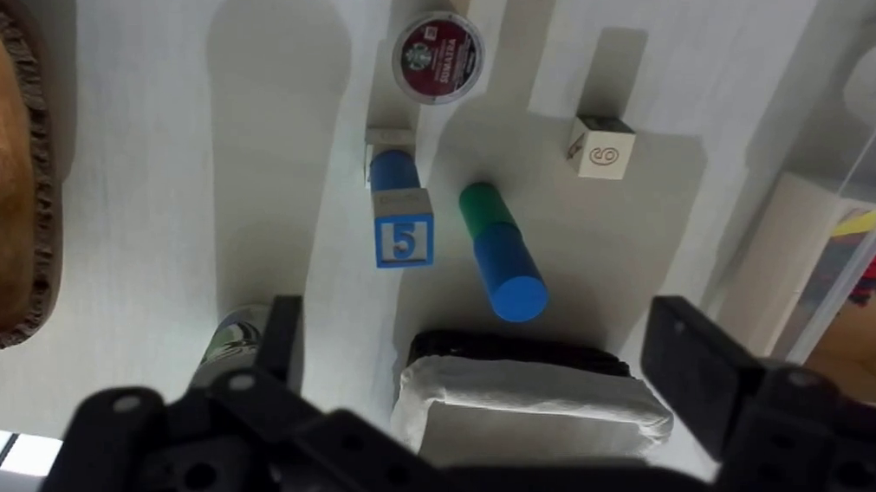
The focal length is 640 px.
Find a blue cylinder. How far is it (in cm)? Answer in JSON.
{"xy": [393, 170], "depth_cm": 35.8}
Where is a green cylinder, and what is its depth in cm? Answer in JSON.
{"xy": [485, 206], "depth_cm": 39.7}
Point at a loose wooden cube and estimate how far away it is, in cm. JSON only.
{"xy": [602, 150], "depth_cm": 38.4}
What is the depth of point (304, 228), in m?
0.44
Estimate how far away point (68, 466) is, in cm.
9.3
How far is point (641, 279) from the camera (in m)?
0.47
